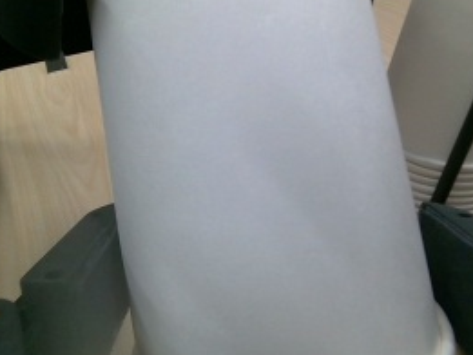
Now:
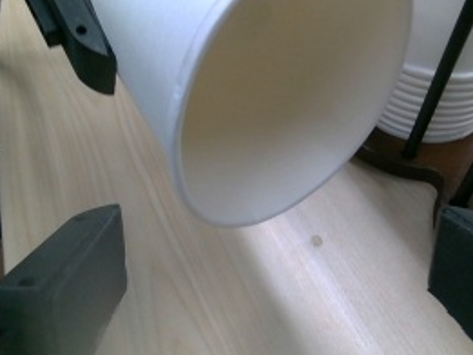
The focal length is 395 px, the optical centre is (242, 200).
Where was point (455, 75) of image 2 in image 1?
[466, 165]
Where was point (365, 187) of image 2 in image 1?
hidden
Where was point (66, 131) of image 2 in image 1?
[58, 215]
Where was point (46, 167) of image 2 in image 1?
[35, 255]
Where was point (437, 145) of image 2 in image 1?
hidden
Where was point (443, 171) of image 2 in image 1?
hidden
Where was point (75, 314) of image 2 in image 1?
on the gripper
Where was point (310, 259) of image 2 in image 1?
out of view
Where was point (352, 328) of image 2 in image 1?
out of view
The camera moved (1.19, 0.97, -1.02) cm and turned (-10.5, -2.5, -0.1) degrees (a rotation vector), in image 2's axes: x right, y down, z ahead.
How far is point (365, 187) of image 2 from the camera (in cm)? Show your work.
Match in image 1: hidden, so can't triangulate
Depth by eye ≈ 21.5 cm
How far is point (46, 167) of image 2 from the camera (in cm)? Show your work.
Match in image 1: (35, 255)
Lens distortion: small
Corrected for the turn = (35, 255) rotated by (10.5, 2.5, 0.1) degrees = (58, 182)
Parallax in y = 182 − 167 = 15 px
Pixels from centre = 182 − 200 = -18 px
Depth = (focal length × move down − pixels from centre × move ahead) / parallax = (395 × 0.97 − (-18) × (-1.02)) / 15 = (383.15 − 18.36) / 15 = 364.79 / 15 = 24.3 cm
